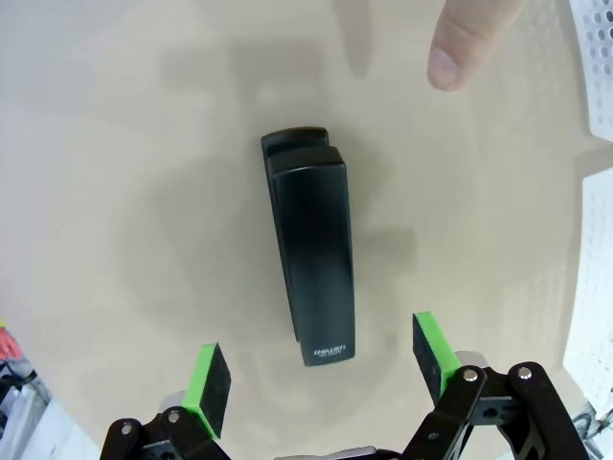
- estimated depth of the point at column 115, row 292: 7 in
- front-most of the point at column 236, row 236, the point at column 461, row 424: the point at column 461, row 424
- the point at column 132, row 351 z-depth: 8 in
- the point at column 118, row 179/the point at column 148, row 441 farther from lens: the point at column 118, row 179
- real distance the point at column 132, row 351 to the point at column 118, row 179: 4 in
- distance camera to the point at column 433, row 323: 5 in
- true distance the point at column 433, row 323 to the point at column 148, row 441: 4 in
